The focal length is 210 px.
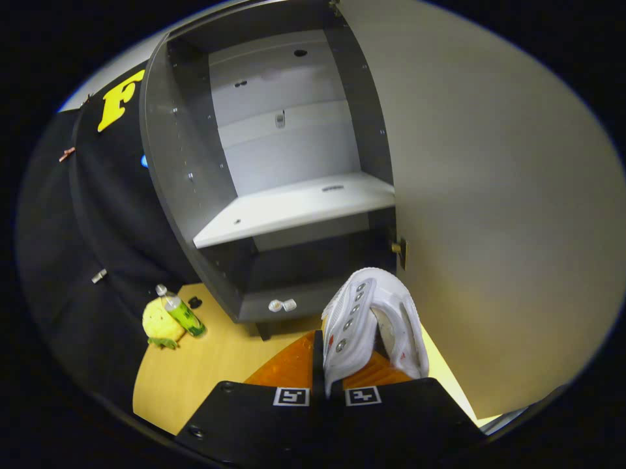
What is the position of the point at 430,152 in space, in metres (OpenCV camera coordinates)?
(0.118, -0.098, 0.180)

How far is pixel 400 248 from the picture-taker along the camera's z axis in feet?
1.050

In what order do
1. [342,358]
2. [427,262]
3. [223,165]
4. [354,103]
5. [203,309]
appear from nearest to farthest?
1. [342,358]
2. [427,262]
3. [354,103]
4. [223,165]
5. [203,309]

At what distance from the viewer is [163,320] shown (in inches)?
17.99

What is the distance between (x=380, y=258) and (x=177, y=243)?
0.679 meters

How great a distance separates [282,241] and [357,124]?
41.1 centimetres

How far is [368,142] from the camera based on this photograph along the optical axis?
39.0 centimetres

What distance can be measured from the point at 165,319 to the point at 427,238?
672 millimetres

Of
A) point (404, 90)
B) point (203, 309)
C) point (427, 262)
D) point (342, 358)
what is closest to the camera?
point (342, 358)

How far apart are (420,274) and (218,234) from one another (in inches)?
12.31

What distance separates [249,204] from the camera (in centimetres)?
43.9

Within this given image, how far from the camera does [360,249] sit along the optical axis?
0.513 meters

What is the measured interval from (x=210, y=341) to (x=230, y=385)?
56.8cm

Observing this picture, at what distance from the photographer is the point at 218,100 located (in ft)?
1.336

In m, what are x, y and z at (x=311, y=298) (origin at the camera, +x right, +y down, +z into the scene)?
(-0.005, 0.145, 0.405)

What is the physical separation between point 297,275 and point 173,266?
0.559m

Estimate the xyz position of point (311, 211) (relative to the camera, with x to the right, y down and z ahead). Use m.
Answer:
(-0.003, -0.039, 0.310)

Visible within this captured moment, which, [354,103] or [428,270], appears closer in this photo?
[428,270]

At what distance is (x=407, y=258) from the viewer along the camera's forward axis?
12.17 inches

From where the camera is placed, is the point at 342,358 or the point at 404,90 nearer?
the point at 342,358

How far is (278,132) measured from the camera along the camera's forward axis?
1.564 ft

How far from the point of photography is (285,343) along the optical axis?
440 millimetres

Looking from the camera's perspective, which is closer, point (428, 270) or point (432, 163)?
point (432, 163)
